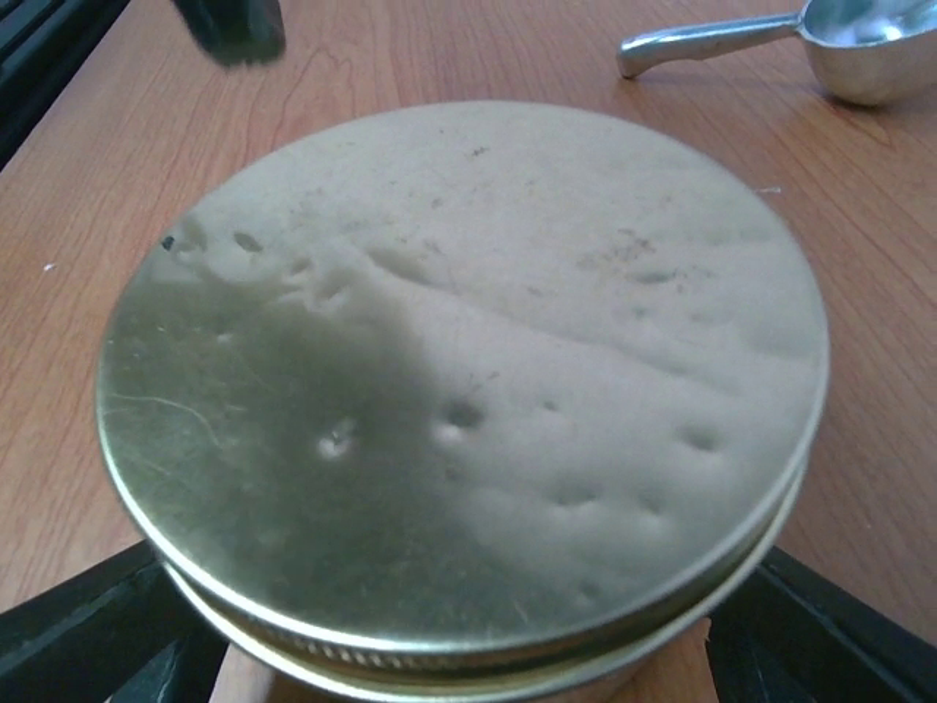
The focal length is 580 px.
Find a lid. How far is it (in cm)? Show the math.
Position in the image: (454, 387)
Endpoints: (98, 381), (824, 381)
Apparent span = 824 - 98 = 726 px
Real span ≈ 7.8 cm
Depth = focal length · real span / apparent span = 580 · 7.8 / 726 = 6.2 cm
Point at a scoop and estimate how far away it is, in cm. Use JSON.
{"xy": [870, 47], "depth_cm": 18.8}
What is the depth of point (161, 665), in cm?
7.4
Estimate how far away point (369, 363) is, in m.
0.063
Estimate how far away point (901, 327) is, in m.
0.146
